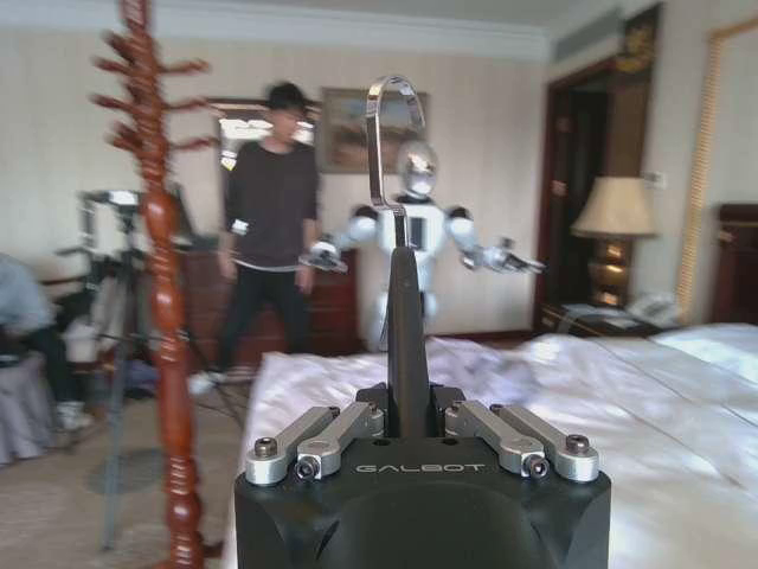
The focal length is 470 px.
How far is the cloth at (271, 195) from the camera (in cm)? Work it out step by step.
Actual size ≈ 55.8 cm
Edge pixels: (269, 266), (273, 153)
Size in pixels = √((273 − 269)² + (266 − 153)²) = 113 px
Depth = focal length × actual size / size in pixels = 470 × 55.8 / 113 = 232.1 cm
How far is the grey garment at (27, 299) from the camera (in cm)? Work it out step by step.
Actual size ≈ 35.2 cm
Edge pixels: (27, 267), (27, 332)
Size in pixels = 332 − 267 = 65 px
Depth = focal length × actual size / size in pixels = 470 × 35.2 / 65 = 254.5 cm
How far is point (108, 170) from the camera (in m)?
3.231
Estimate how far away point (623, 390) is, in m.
1.427
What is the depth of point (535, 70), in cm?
368.0
